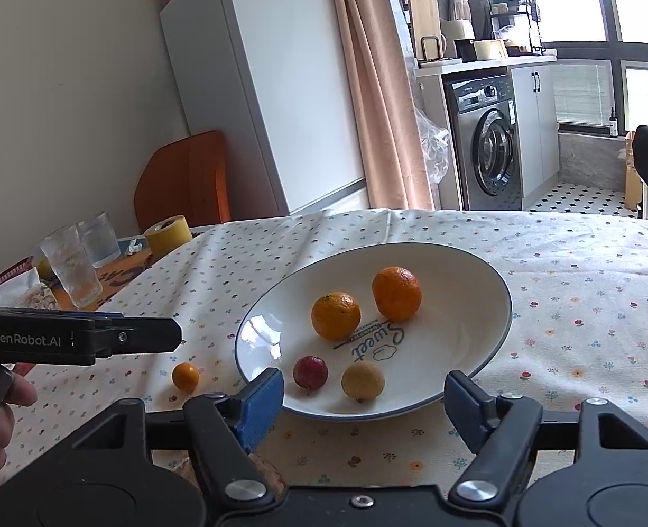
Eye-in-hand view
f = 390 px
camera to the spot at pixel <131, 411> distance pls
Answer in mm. Around 81 mm
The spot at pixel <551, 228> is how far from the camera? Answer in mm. Around 400 mm
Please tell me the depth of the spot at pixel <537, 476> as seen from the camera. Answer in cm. Around 15.8 cm
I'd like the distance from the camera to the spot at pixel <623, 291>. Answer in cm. Around 26.5 cm
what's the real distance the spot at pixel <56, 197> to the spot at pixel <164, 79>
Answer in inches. Around 23.4 in
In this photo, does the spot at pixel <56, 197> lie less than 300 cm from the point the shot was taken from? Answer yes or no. Yes
